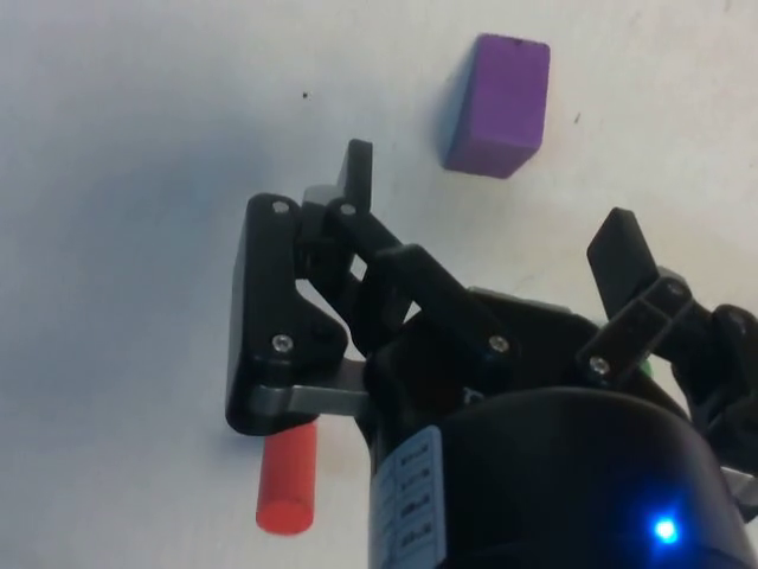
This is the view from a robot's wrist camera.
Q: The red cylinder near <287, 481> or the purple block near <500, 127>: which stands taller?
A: the red cylinder
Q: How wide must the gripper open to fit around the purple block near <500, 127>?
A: roughly 3.1 cm
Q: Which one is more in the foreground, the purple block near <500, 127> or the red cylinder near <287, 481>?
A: the purple block
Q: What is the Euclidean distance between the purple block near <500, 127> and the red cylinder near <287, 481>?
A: roughly 20.3 cm
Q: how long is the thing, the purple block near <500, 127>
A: roughly 5.5 cm
